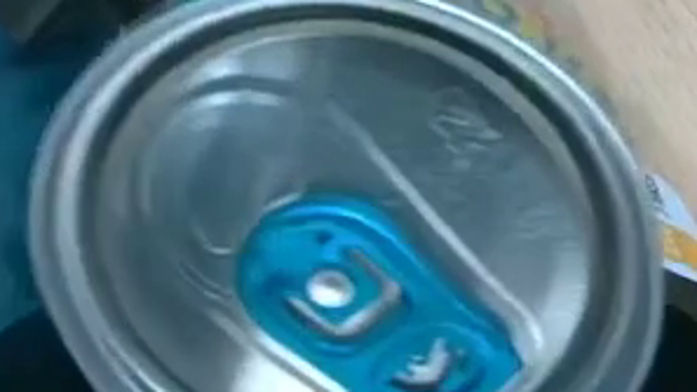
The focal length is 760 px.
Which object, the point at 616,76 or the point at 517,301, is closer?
the point at 517,301

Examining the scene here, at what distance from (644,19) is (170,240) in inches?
5.76

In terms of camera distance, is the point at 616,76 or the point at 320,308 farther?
the point at 616,76

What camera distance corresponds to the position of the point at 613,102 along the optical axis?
190 mm

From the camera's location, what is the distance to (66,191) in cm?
6.6

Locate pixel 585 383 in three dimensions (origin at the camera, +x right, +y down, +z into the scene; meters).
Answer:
(0.021, 0.017, 0.070)

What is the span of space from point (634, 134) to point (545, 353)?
0.452 feet

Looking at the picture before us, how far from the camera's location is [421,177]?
0.214ft

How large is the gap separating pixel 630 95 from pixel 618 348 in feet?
0.436

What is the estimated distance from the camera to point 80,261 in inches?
2.65

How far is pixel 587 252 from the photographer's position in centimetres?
6.7

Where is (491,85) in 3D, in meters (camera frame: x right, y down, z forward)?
(0.012, -0.009, 0.063)

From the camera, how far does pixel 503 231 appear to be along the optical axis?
0.066 metres

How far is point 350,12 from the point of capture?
0.204 feet

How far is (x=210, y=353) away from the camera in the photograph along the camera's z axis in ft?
0.233

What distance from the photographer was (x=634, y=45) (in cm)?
18.2

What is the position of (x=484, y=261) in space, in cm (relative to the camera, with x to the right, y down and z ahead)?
(1.2, 0.6, 6.7)

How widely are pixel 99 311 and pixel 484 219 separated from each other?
35 millimetres
